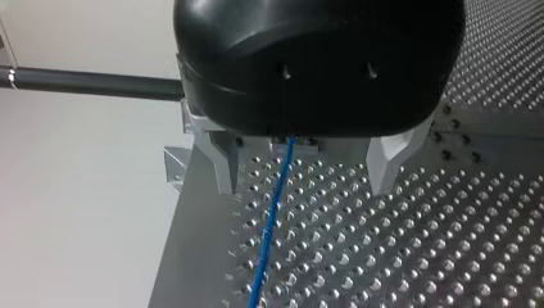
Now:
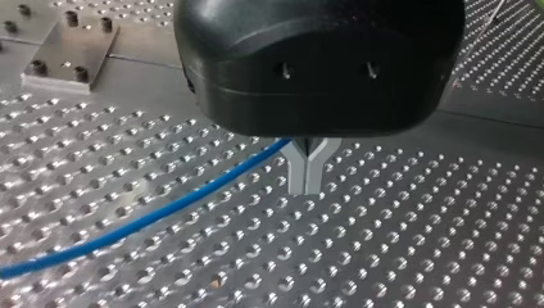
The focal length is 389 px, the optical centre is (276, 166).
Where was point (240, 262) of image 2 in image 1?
[493, 279]
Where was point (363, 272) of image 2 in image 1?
out of view
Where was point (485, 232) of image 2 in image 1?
out of view
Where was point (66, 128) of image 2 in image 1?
[318, 181]
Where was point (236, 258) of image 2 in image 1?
[489, 276]
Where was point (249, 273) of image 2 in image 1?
[504, 287]
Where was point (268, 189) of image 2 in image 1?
[486, 219]
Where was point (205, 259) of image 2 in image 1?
[466, 277]
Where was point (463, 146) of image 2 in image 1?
out of view
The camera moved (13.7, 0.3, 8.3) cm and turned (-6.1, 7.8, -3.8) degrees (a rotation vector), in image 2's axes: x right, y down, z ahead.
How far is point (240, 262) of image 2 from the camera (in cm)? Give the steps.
Same point in image 1: (493, 279)
Lens distortion: small
Corrected for the turn = (493, 279) rotated by (6.1, -7.8, 3.8) degrees = (418, 241)
Shift in x = 418 - 240 = 178 px
Pixels from centre = 418 - 276 = 142 px
Depth = (focal length * move right - pixels from centre * move ahead) / shift = (389 * 13.7 - 142 * 8.3) / 178 = (5329.3 - 1178.6) / 178 = 4150.7 / 178 = 23.3 cm
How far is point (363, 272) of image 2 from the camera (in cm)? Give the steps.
Same point in image 1: out of view, so can't triangulate
Depth ≈ 24.9 cm
